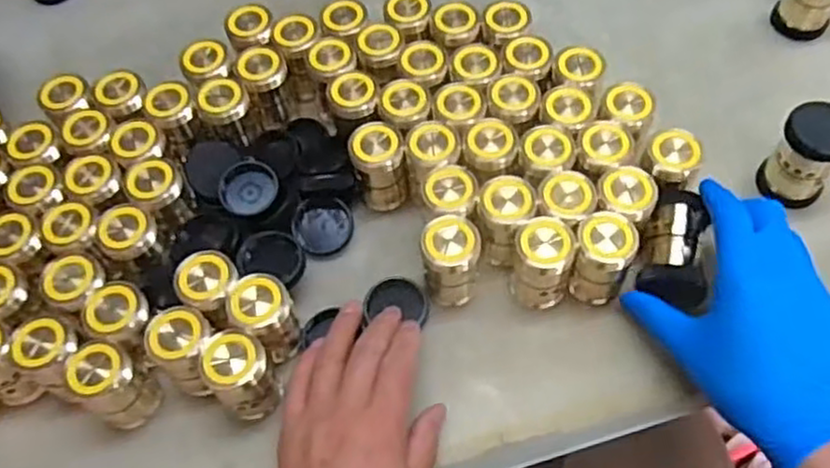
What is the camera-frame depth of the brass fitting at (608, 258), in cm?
47.9
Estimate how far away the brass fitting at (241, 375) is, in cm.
44.8
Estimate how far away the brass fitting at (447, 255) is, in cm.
48.0
